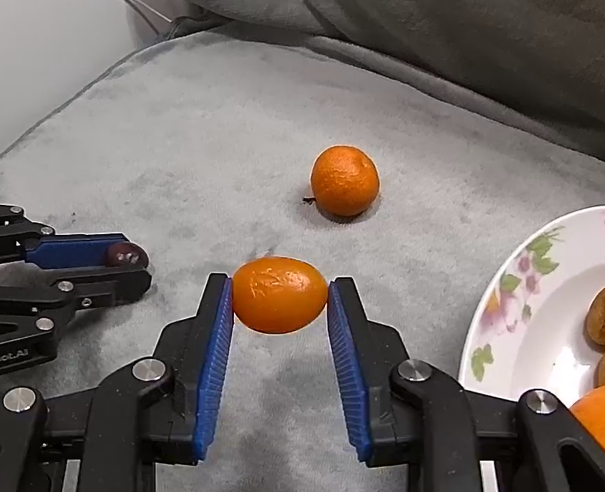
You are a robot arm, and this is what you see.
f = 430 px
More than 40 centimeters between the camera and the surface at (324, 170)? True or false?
false
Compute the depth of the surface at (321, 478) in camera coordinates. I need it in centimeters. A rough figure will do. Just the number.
15
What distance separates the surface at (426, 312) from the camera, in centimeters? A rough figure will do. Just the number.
19
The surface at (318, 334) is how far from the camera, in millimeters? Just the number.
194
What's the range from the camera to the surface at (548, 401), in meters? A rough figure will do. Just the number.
0.07
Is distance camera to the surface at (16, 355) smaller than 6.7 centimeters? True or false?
false
